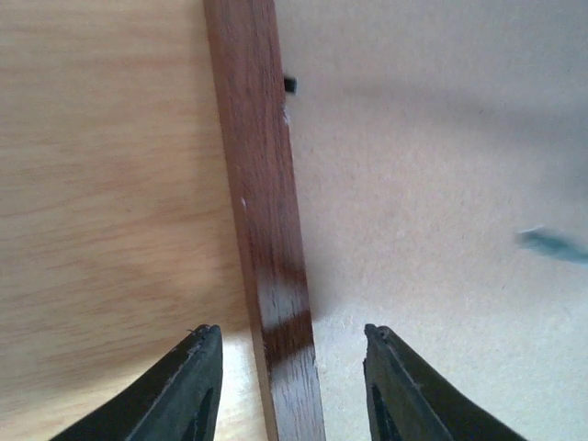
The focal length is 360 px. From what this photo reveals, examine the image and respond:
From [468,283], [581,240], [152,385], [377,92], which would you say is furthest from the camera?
[581,240]

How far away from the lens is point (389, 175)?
116mm

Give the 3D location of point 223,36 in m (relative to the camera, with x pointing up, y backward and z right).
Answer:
(0.045, -0.088, -0.017)

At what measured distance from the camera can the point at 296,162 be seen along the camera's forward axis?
106 millimetres

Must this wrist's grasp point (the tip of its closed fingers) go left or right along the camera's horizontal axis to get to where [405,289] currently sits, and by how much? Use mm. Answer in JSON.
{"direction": "right", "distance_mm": 39}

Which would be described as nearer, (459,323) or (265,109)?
(265,109)

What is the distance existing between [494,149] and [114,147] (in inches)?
4.97

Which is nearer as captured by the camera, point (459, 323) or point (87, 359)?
point (87, 359)

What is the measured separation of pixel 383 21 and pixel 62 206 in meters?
0.105

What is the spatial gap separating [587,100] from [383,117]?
0.096m

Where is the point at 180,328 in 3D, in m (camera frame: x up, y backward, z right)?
(-0.033, -0.106, -0.033)

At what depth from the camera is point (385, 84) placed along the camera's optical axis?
112mm

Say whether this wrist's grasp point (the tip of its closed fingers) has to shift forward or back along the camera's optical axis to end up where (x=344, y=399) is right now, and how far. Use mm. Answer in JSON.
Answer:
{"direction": "forward", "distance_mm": 27}

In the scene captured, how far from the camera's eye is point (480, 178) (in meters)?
0.130

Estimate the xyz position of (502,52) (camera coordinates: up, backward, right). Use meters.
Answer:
(0.058, -0.126, 0.074)

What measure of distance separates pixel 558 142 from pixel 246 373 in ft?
0.481

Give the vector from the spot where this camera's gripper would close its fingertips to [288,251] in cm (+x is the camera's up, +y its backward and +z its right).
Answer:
(2.5, -0.5, -0.1)

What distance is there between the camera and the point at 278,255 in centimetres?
9.9

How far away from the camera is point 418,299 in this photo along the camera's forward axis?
127 millimetres

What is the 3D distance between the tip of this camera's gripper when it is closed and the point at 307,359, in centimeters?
1.5

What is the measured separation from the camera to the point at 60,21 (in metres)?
0.086

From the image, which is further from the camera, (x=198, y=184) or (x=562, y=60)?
(x=562, y=60)

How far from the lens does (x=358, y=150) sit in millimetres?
112

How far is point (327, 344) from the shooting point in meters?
0.117

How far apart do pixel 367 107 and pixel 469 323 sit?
91 millimetres

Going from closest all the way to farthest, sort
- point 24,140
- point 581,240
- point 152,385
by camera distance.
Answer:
point 152,385
point 24,140
point 581,240

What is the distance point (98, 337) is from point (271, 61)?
88mm
